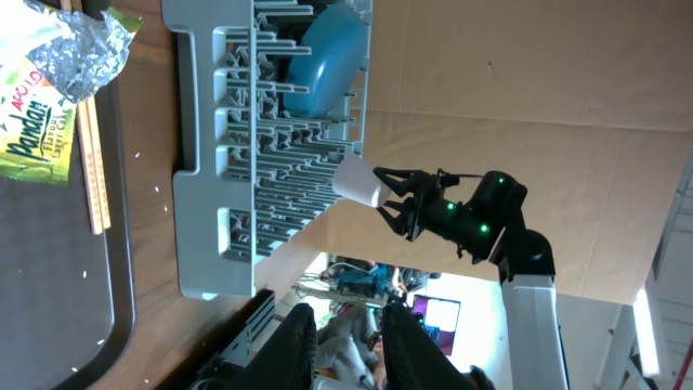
fingertip distance (the yellow-green snack wrapper at pixel (37,113)):
11.2in
